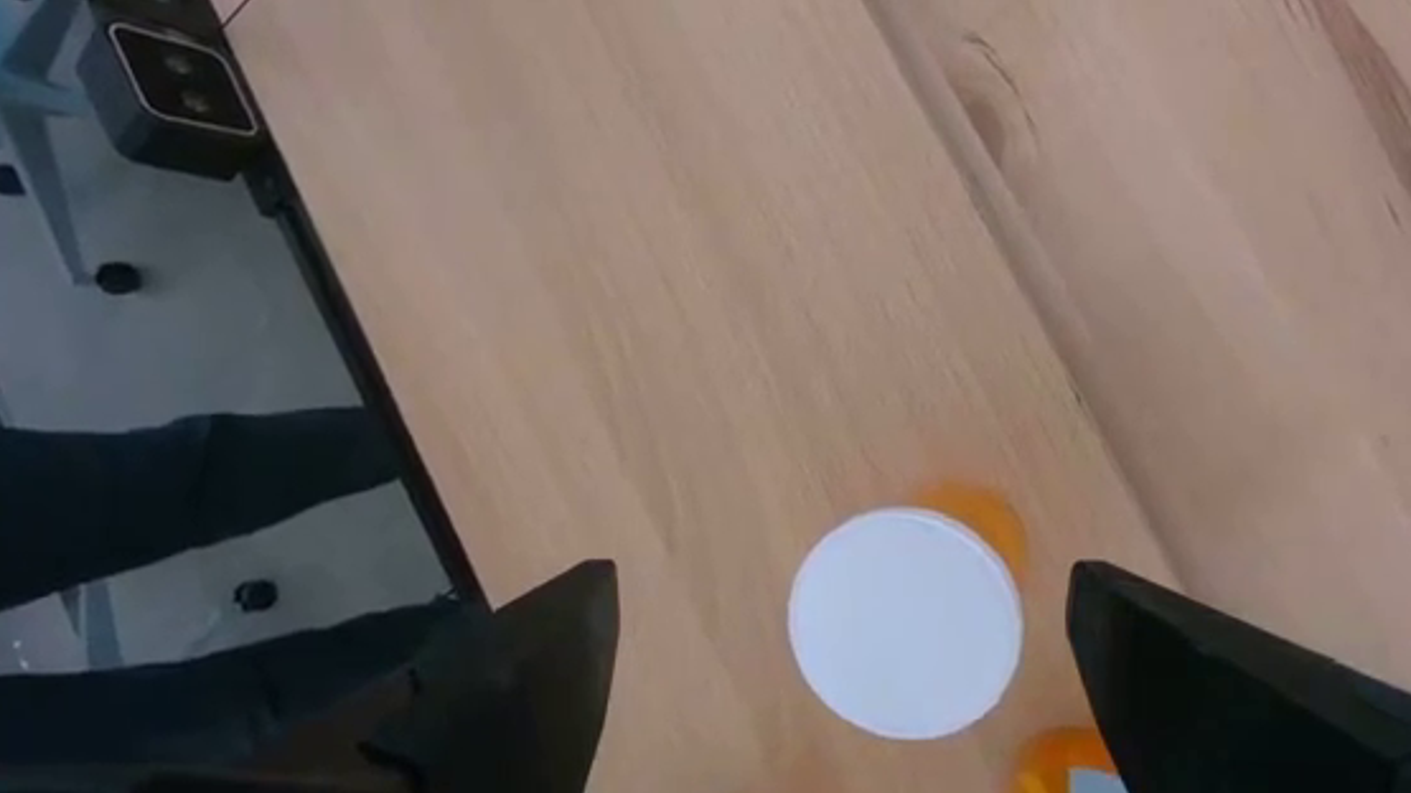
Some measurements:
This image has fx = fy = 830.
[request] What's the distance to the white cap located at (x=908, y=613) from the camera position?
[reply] around 15.7 cm
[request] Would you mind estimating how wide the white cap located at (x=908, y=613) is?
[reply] around 4.4 cm
